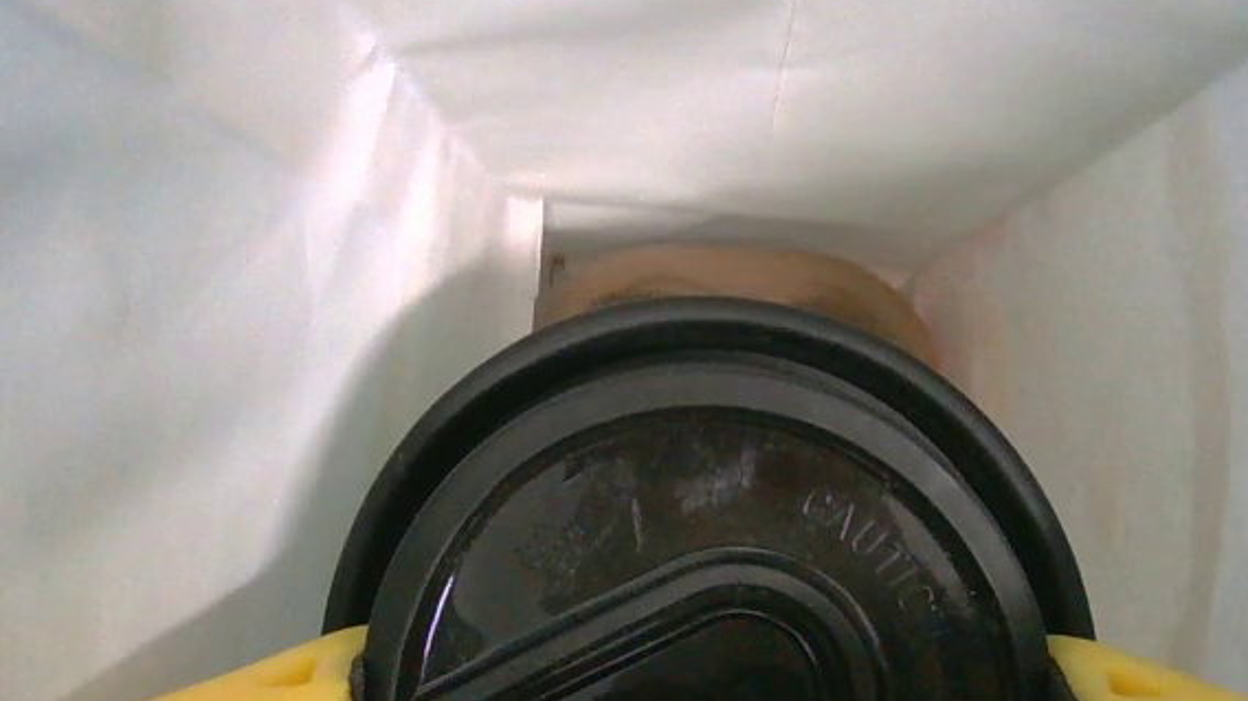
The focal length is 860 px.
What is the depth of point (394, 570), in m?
0.082
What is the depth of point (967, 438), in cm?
9.2
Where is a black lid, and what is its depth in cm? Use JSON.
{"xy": [704, 618], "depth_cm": 8.2}
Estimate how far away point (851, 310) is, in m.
0.214
